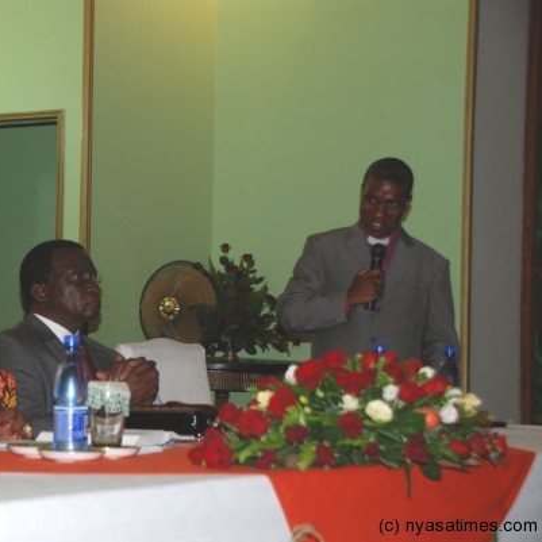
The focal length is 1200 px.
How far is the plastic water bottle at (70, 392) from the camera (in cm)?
251.6
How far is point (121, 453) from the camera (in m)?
2.537
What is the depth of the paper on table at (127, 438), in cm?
282.8
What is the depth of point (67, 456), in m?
2.424
